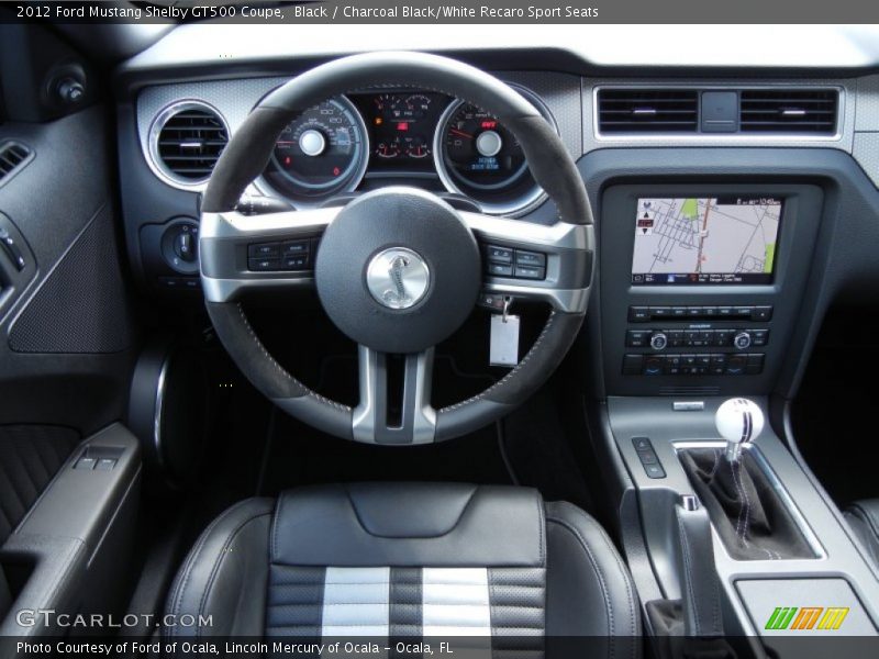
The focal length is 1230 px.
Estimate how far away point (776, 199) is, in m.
1.489
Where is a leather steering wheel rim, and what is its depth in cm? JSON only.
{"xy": [540, 164], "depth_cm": 120.0}
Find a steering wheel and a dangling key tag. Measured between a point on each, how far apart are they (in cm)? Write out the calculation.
Steering wheel: pixel (397, 259), depth ≈ 121.2 cm
Dangling key tag: pixel (504, 337), depth ≈ 132.2 cm
Gap across the image ≈ 13.6 cm
Depth gap = 132.2 - 121.2 = 11.0 cm
Distance = √(gap across the image² + depth gap²) = √(13.6² + 11.0²) = 17.5 cm
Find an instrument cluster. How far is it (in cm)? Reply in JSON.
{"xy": [403, 149], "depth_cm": 147.4}
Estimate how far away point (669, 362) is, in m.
1.557
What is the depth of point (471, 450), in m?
1.824
